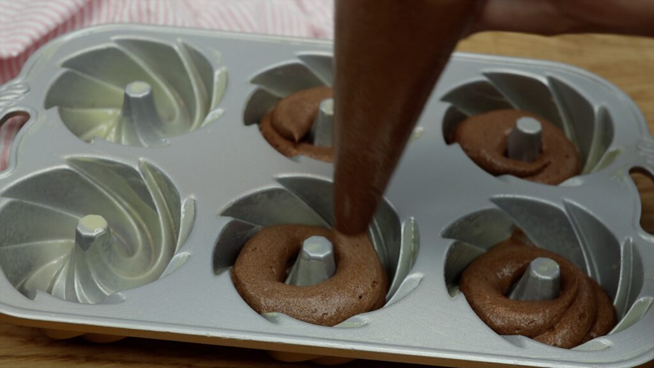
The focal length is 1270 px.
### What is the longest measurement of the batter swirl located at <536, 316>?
3.0 in end to end.

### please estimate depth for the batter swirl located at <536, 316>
Maybe 23.8 in.

